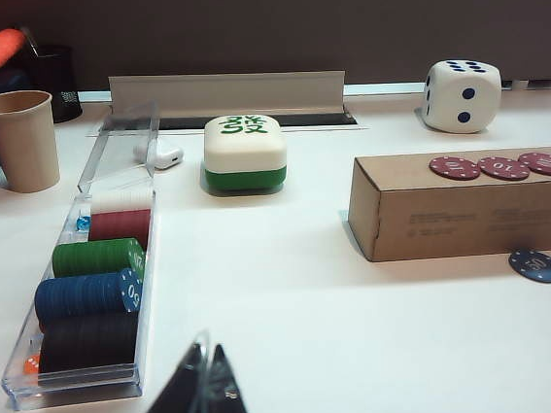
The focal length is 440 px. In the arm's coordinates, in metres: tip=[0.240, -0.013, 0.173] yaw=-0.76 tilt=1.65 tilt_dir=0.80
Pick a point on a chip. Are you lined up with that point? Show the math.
Chip: pixel (499, 167)
Spot straight below the gripper: below the picture
Offset right in the picture ~ 0.209 m
Offset up in the picture ~ 0.268 m
Picture right, in the arm's axes = (cos(yaw), sin(yaw)) = (cos(-0.76), sin(-0.76)) = (0.725, -0.689)
Picture up, in the arm's axes = (-sin(yaw), cos(yaw)) = (0.689, 0.725)
Move = offset right * picture right + offset up * picture up = 0.209 * (0.725, -0.689) + 0.268 * (0.689, 0.725) = (0.336, 0.050) m
Goal = tip + move = (0.240, -0.013) + (0.336, 0.050) = (0.576, 0.037) m
Distance to move = sqrt(0.336**2 + 0.050**2) = 0.340 m
Lined up (within 0.02 m)? 0.340 >= 0.02, so no
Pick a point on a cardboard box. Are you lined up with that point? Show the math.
Cardboard box: pixel (409, 213)
Spot straight below the gripper: below the picture
Offset right in the picture ~ 0.130 m
Offset up in the picture ~ 0.239 m
Picture right, in the arm's axes = (cos(yaw), sin(yaw)) = (cos(-0.76), sin(-0.76)) = (0.725, -0.689)
Picture up, in the arm's axes = (-sin(yaw), cos(yaw)) = (0.689, 0.725)
Move = offset right * picture right + offset up * picture up = 0.130 * (0.725, -0.689) + 0.239 * (0.689, 0.725) = (0.259, 0.084) m
Goal = tip + move = (0.240, -0.013) + (0.259, 0.084) = (0.499, 0.071) m
Distance to move = sqrt(0.259**2 + 0.084**2) = 0.272 m
Lined up (within 0.02 m)? 0.272 >= 0.02, so no
